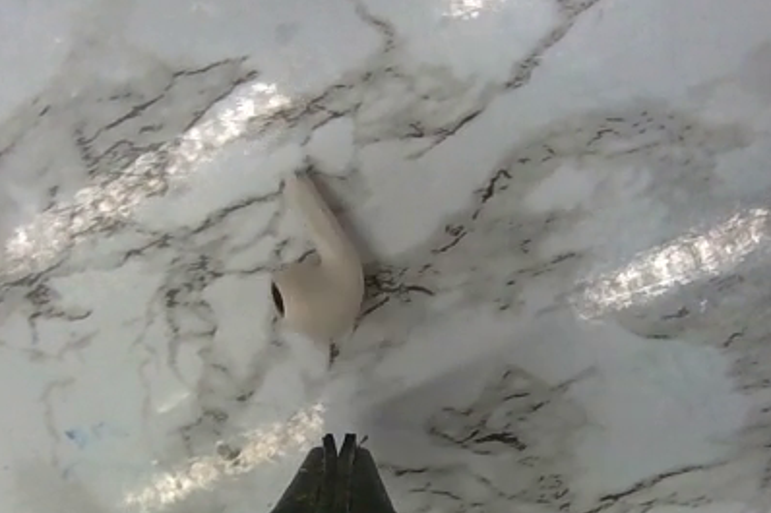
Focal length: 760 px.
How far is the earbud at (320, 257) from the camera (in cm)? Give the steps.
True span ≈ 2.7 cm
Edges: (311, 338), (327, 207)
Span in the image = √((327 - 311)² + (338 - 207)²) = 132 px
Depth = focal length × true span / span in the image = 760 × 2.7 / 132 = 15.5 cm
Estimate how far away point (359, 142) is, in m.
0.144
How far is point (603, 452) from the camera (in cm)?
15.8
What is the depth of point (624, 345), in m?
0.150
